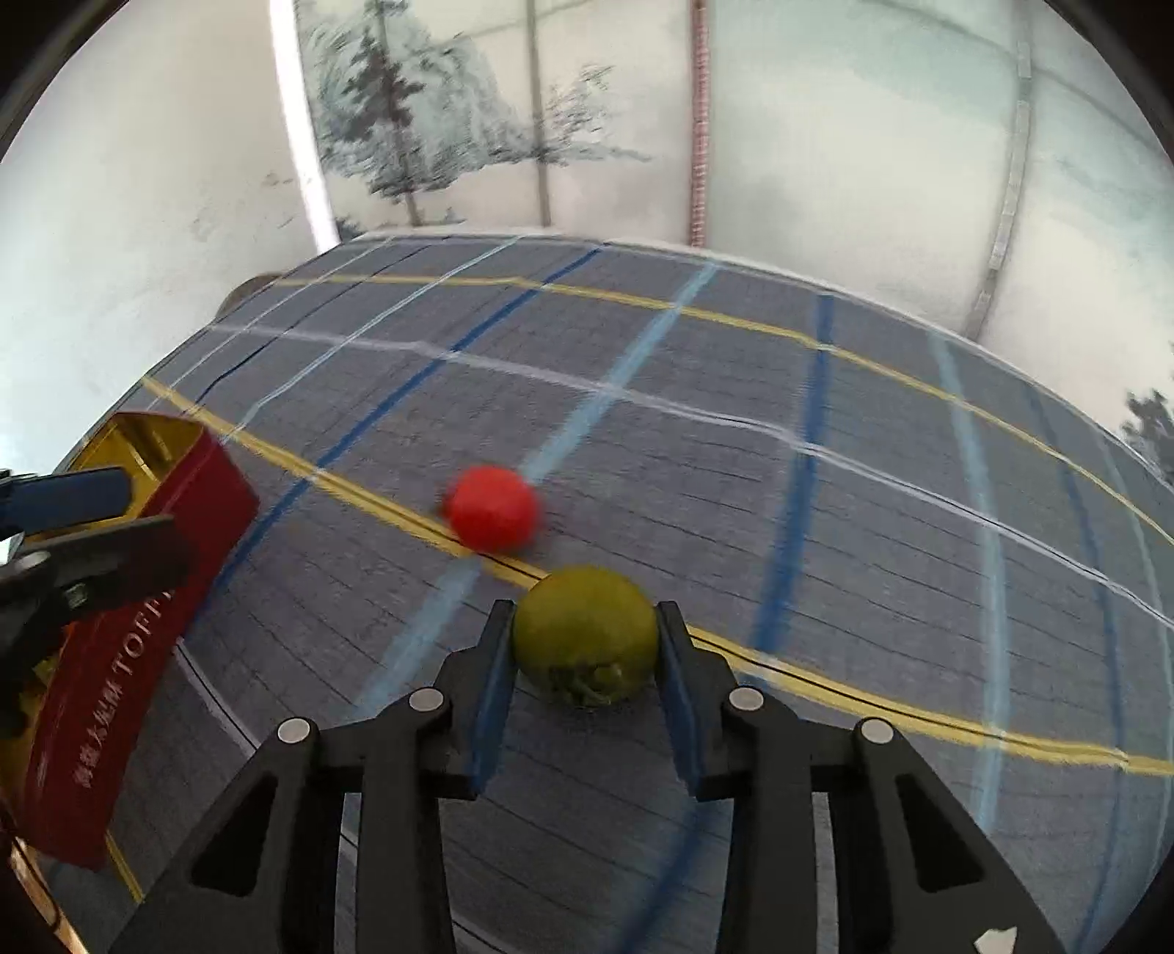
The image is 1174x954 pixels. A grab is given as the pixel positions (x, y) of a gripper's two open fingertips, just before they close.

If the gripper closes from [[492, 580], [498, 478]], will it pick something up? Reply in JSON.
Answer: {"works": true}

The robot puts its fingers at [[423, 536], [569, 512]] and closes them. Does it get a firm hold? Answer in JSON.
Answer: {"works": true}

